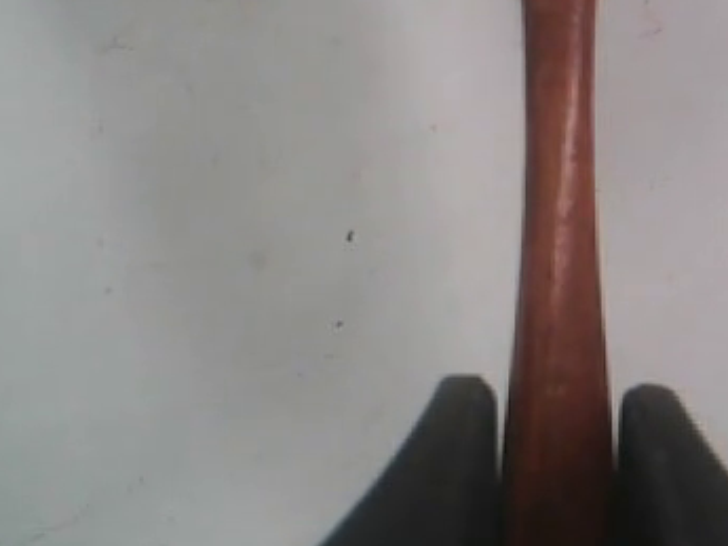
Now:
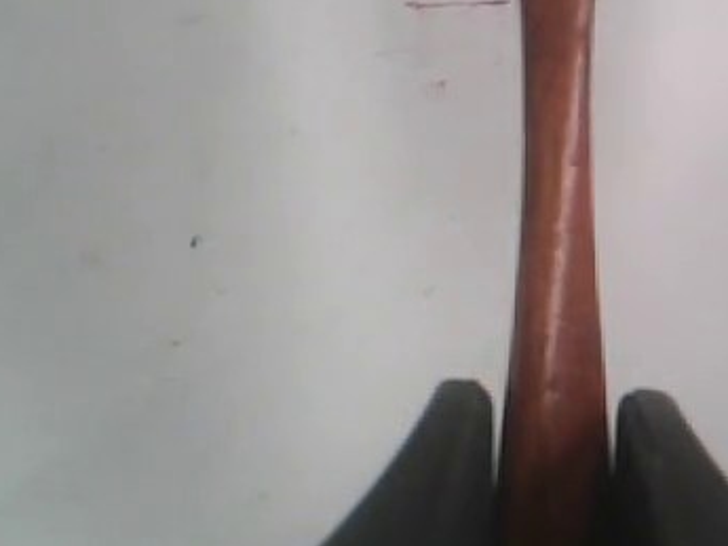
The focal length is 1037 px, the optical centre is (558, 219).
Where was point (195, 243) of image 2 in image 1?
[349, 238]
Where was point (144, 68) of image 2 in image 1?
[292, 90]
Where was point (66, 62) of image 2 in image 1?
[224, 94]
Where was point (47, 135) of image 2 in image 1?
[213, 158]
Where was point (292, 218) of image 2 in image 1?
[437, 207]
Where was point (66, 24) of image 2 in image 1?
[221, 61]
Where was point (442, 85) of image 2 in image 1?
hidden
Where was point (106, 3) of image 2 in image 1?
[254, 38]
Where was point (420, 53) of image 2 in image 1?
hidden
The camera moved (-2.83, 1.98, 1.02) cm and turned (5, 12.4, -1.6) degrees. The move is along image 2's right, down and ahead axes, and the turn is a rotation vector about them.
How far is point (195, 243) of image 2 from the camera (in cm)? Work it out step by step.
In image 1: (349, 238)
Lens distortion: small
With the camera's turn undone = (349, 238) rotated by (-5, -12.4, 1.6) degrees = (97, 324)
Parallax in x = 97 - 195 = -98 px
Pixels from centre = 97 - 558 = -461 px
Depth = (focal length × move right - pixels from centre × move ahead) / parallax = (1037 × (-2.83) - (-461) × 1.02) / (-98) = (-2934.71 - (-470.22)) / (-98) = -2464.49 / (-98) = 25.1 cm
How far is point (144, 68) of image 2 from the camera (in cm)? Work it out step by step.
In image 1: (292, 90)
Lens distortion: small
With the camera's turn undone = (292, 90) rotated by (-5, -12.4, 1.6) degrees = (40, 163)
Parallax in x = 40 - 144 = -104 px
Pixels from centre = 40 - 558 = -518 px
Depth = (focal length × move right - pixels from centre × move ahead) / parallax = (1037 × (-2.83) - (-518) × 1.02) / (-104) = (-2934.71 - (-528.36)) / (-104) = -2406.35 / (-104) = 23.1 cm
